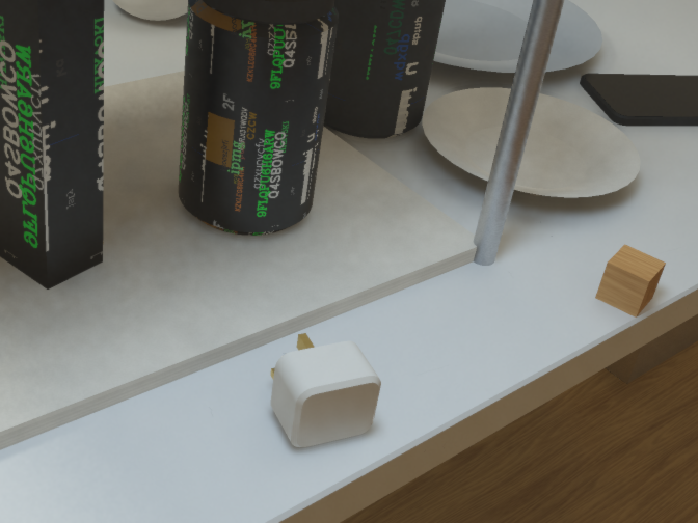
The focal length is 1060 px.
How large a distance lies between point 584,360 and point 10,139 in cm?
32.4

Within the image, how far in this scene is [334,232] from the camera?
2.031 ft

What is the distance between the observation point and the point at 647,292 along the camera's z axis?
605 millimetres

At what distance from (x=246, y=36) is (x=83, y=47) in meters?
0.085

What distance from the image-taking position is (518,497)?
1.759m

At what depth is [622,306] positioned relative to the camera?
61.2 cm

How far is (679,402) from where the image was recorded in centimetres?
201.9

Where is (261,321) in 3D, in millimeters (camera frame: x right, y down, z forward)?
(-45, 31, 543)

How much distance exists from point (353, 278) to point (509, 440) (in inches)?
53.12

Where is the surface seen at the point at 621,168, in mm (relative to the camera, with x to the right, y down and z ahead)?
(187, -64, 726)

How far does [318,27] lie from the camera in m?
0.542

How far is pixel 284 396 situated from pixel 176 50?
415 mm

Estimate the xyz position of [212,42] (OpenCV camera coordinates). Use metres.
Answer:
(-0.070, -0.112, 0.538)

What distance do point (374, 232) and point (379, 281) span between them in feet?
0.159

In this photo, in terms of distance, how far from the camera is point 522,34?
3.043 feet

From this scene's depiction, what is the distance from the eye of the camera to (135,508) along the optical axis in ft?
1.465

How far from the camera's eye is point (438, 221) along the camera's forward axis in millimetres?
645

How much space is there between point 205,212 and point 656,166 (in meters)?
0.352
